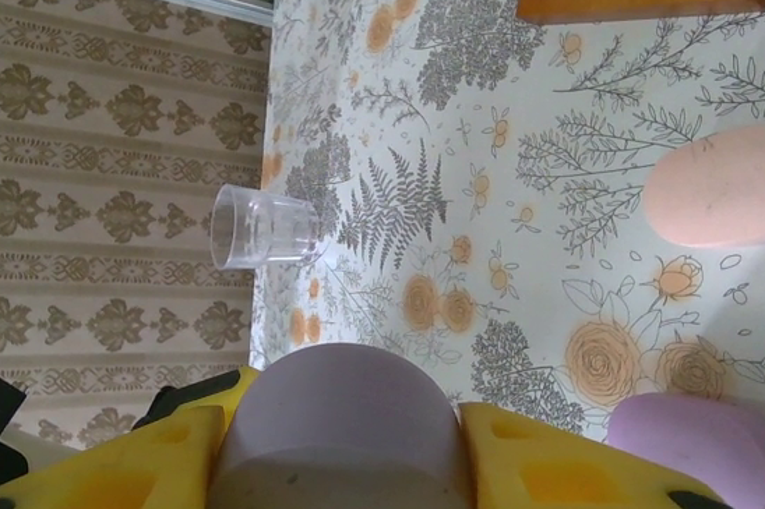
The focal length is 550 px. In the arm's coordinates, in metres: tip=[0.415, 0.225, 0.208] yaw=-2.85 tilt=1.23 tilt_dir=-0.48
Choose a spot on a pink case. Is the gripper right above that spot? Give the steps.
Pink case: at (716, 188)
Where the gripper would land: right of the image
Gap right in the image ≈ -0.013 m
Gap up in the image ≈ 0.074 m
Image right, in the arm's axes = (cos(yaw), sin(yaw)) = (cos(-2.85), sin(-2.85)) = (-0.958, -0.287)
Image up, in the arm's axes = (-sin(yaw), cos(yaw)) = (0.287, -0.958)
Move = gap right × image right + gap up × image up = -0.013 × (-0.958, -0.287) + 0.074 × (0.287, -0.958) = (0.034, -0.067) m
Goal = tip + move = (0.415, 0.225) + (0.034, -0.067) = (0.449, 0.158) m
Distance to move = √(0.034² + (-0.067)²) = 0.075 m
Lined up (within 0.02 m)? 0.075 ≥ 0.02, so no
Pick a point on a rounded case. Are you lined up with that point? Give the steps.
Rounded case: at (342, 430)
Where the gripper would land: right of the image
Gap right in the image ≈ 0.019 m, ignoring height (the point only appears left of the landing spot because of the viewpoint)
Gap up in the image ≈ 0.003 m
Image right, in the arm's axes = (cos(yaw), sin(yaw)) = (cos(-2.85), sin(-2.85)) = (-0.958, -0.287)
Image up, in the arm's axes = (-sin(yaw), cos(yaw)) = (0.287, -0.958)
Move = gap right × image right + gap up × image up = 0.019 × (-0.958, -0.287) + 0.003 × (0.287, -0.958) = (-0.017, -0.008) m
Goal = tip + move = (0.415, 0.225) + (-0.017, -0.008) = (0.398, 0.217) m
Distance to move = √((-0.017)² + (-0.008)²) = 0.019 m
Lined up (within 0.02 m)? 0.019 < 0.02, so yes
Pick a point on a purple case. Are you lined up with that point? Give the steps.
Purple case: at (691, 451)
Where the gripper would land: right of the image
Gap right in the image ≈ -0.042 m
Gap up in the image ≈ -0.017 m
Image right, in the arm's axes = (cos(yaw), sin(yaw)) = (cos(-2.85), sin(-2.85)) = (-0.958, -0.287)
Image up, in the arm's axes = (-sin(yaw), cos(yaw)) = (0.287, -0.958)
Move = gap right × image right + gap up × image up = -0.042 × (-0.958, -0.287) + (-0.017) × (0.287, -0.958) = (0.035, 0.028) m
Goal = tip + move = (0.415, 0.225) + (0.035, 0.028) = (0.450, 0.253) m
Distance to move = √(0.035² + 0.028²) = 0.045 m
Lined up (within 0.02 m)? 0.045 ≥ 0.02, so no
